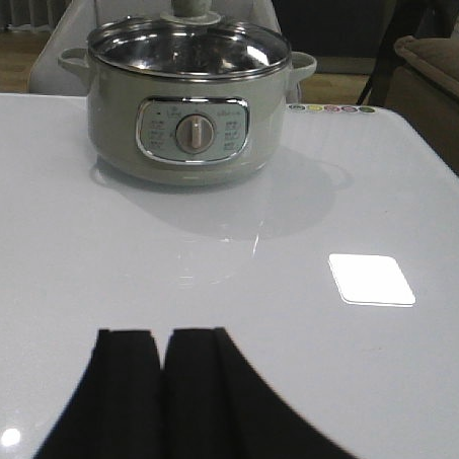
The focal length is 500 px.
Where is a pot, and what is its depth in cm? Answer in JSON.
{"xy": [187, 90], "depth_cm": 51.1}
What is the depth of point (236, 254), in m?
0.500
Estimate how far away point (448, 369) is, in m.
0.393
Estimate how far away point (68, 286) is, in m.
0.458
